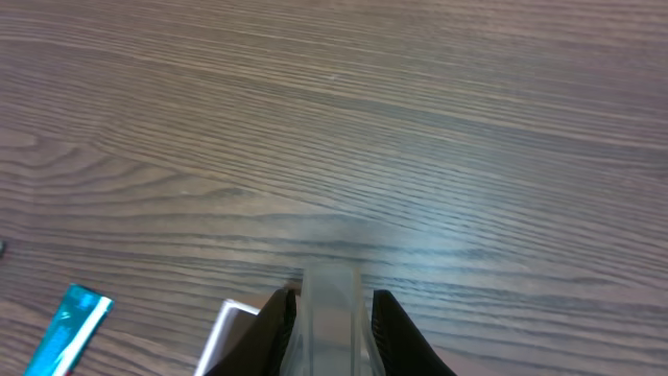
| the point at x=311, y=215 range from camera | 24.6 cm |
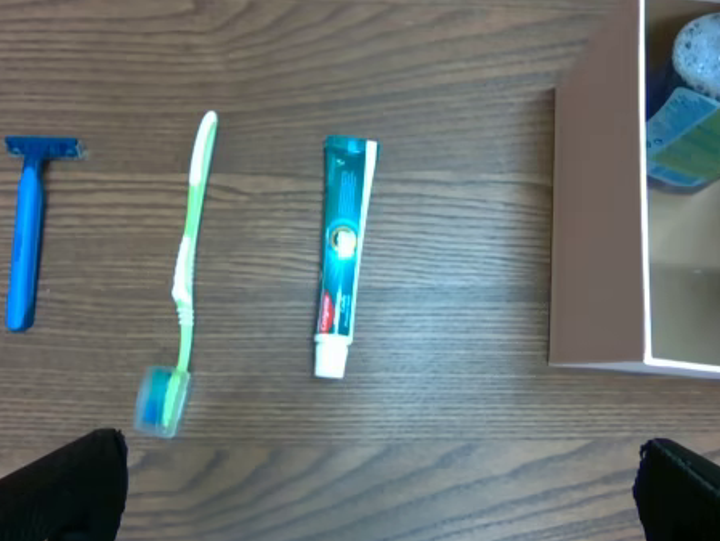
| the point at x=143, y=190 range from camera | 31.7 cm |
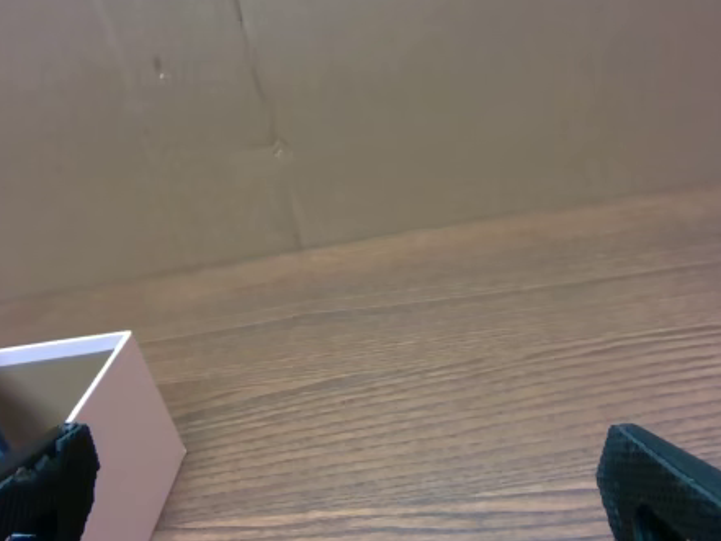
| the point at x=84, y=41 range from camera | 52.3 cm |
